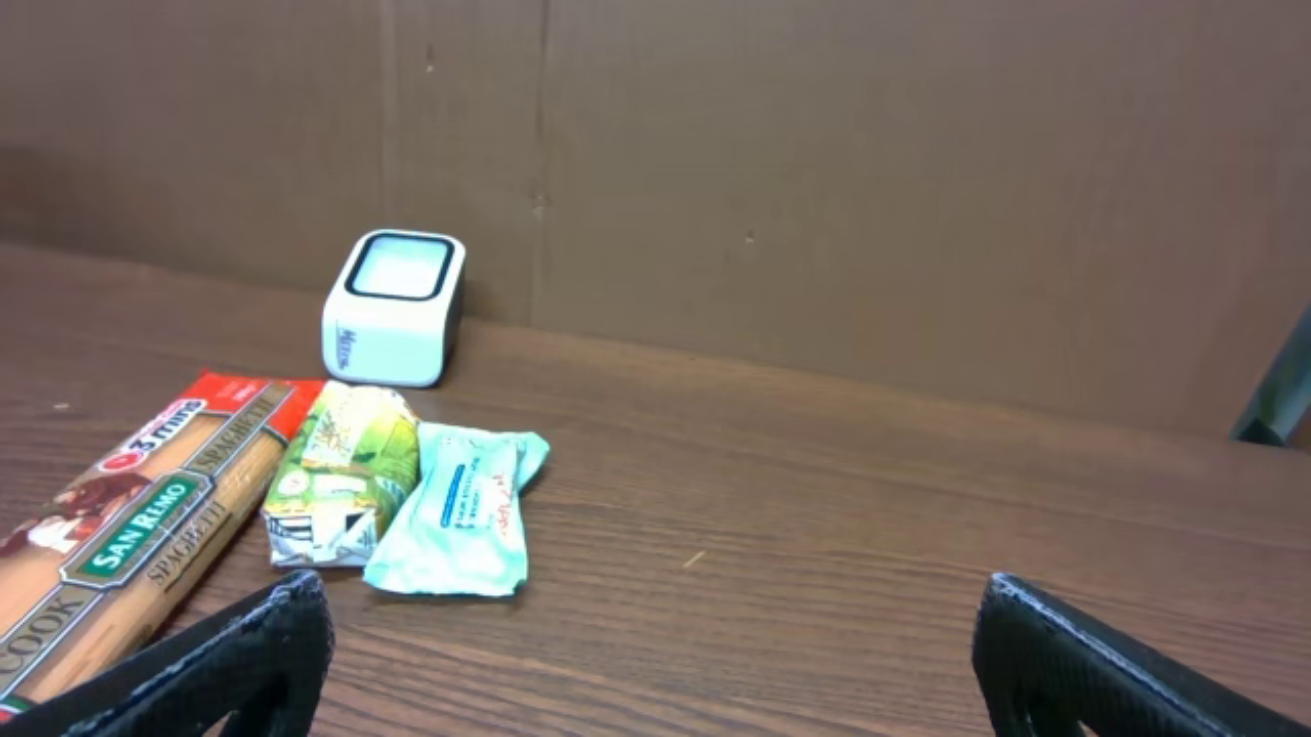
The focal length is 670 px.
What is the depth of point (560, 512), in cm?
40.0
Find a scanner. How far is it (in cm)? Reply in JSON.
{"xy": [396, 308], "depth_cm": 49.2}
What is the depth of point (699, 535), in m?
0.40
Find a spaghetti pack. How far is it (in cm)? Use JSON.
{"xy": [146, 535], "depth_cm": 29.8}
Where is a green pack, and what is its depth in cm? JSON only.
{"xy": [349, 475], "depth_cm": 34.2}
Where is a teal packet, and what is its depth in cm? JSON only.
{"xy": [461, 510], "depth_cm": 34.2}
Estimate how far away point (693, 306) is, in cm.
62.5
